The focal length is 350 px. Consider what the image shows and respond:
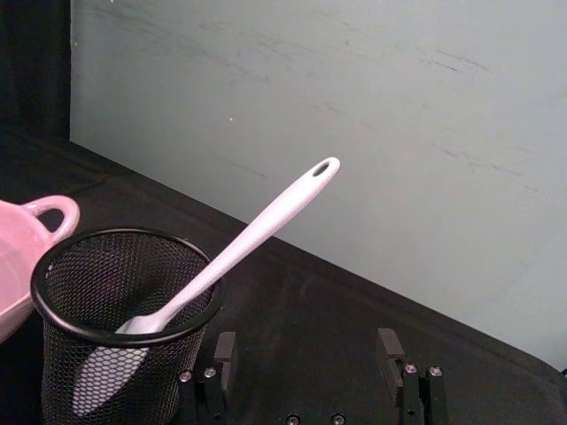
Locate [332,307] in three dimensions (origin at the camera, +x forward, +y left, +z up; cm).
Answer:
(36.8, -5.2, -10.0)

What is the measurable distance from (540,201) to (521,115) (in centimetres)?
16.2

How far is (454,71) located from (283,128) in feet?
1.07

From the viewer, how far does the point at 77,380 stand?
16.1 centimetres

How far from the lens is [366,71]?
634 mm

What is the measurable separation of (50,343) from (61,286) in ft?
0.12

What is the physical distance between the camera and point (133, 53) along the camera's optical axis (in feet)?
2.50

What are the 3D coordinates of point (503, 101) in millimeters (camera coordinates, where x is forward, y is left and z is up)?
(587, -375, 190)

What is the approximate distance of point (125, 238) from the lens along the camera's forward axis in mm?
210

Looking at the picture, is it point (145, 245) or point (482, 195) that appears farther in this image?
point (482, 195)

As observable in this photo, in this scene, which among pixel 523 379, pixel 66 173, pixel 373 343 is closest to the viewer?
pixel 373 343

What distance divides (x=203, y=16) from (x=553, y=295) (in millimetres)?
884

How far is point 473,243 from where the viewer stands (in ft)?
2.26

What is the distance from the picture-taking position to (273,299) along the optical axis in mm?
353

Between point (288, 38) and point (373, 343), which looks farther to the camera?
point (288, 38)

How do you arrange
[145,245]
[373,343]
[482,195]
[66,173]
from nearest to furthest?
[145,245], [373,343], [66,173], [482,195]

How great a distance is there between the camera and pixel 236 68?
0.70m

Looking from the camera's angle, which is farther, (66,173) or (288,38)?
(288,38)

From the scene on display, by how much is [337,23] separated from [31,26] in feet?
2.09

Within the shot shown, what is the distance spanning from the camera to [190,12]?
0.69 meters

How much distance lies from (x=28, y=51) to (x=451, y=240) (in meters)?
0.98

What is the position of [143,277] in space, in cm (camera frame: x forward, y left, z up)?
(22.7, 9.1, -4.2)

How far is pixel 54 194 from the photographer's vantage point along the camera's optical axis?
0.39 m
